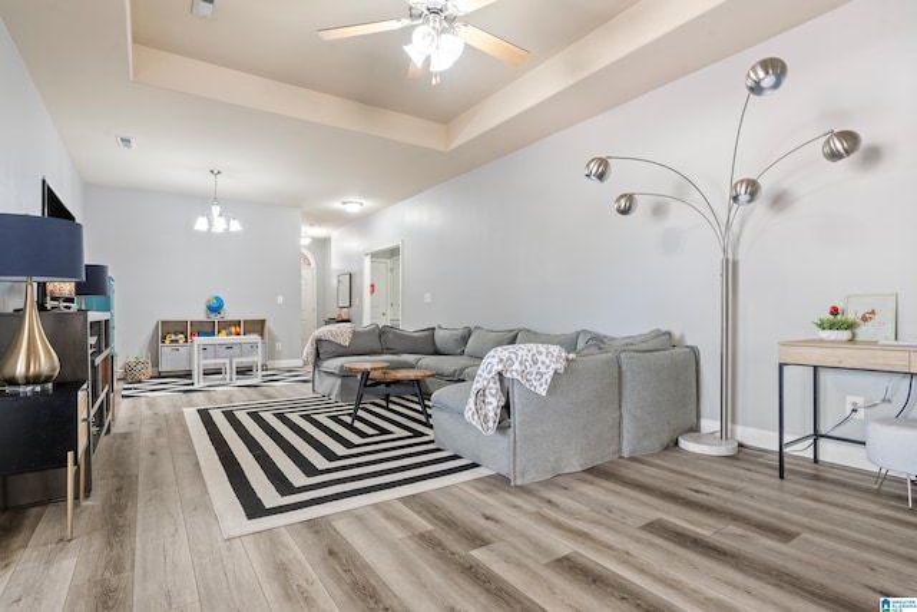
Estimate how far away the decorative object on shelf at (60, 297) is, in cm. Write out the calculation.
Edges: (46, 295), (75, 295)
Real size ≈ 21.1 cm
Size in pixels = 75 − 46 = 29 px
Focal length ≈ 480 px
Distance from the camera = focal length × real size ÷ size in pixels = 480 × 21.1 ÷ 29 = 349.2 cm
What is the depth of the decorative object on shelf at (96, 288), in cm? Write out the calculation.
Edges: (93, 264), (93, 311)
Real size ≈ 39.4 cm
Size in pixels = 311 − 264 = 47 px
Distance from the camera = focal length × real size ÷ size in pixels = 480 × 39.4 ÷ 47 = 402.4 cm
